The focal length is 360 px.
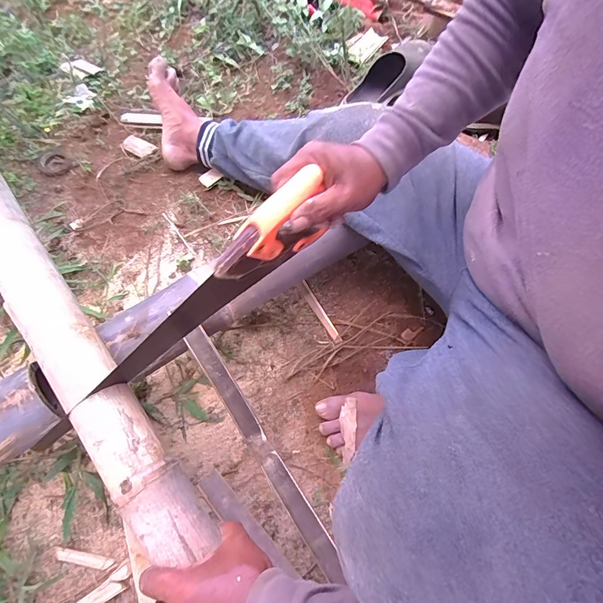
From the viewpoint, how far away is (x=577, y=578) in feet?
0.46

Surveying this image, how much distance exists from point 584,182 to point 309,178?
21.5 cm

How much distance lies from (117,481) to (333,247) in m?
0.42

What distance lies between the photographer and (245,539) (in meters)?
0.36

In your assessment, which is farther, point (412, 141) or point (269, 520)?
point (269, 520)

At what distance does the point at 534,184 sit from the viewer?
232 mm

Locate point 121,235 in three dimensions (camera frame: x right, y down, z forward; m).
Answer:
(-0.365, -0.134, 0.736)

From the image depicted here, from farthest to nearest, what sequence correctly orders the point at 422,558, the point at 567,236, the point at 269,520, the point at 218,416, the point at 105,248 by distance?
the point at 105,248, the point at 218,416, the point at 269,520, the point at 567,236, the point at 422,558

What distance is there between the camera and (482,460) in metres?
0.16

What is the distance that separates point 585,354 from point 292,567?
473 mm

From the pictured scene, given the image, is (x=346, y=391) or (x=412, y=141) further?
(x=346, y=391)

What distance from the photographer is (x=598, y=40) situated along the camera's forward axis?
0.18m

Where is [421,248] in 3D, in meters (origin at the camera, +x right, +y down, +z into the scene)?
(0.153, -0.068, 0.465)

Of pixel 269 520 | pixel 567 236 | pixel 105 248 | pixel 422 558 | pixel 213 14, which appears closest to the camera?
pixel 422 558

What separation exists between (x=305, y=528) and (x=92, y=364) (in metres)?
0.32

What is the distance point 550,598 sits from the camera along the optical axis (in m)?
0.14

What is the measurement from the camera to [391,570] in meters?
0.16

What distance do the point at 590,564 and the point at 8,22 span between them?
1.55m

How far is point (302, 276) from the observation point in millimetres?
589

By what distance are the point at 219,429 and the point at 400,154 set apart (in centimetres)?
46.5

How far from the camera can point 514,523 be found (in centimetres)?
14.3

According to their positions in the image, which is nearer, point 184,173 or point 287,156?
point 287,156

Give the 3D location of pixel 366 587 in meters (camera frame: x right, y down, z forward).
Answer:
(0.031, 0.137, 0.174)
